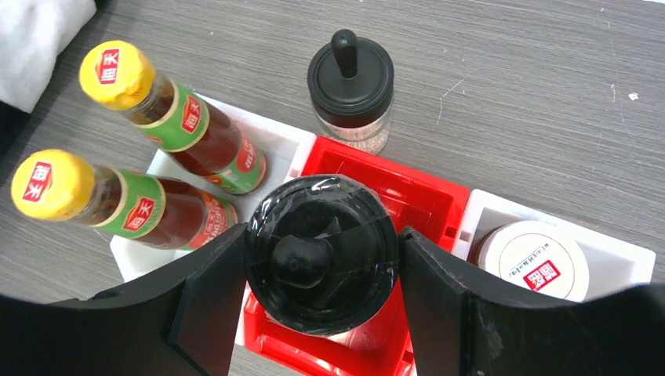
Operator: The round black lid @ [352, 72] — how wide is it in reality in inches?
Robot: Approx. 2.5 inches.
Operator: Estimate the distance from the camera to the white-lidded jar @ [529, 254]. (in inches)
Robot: Approx. 8.2 inches.
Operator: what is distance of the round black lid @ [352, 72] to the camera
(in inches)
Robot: Approx. 8.8 inches.
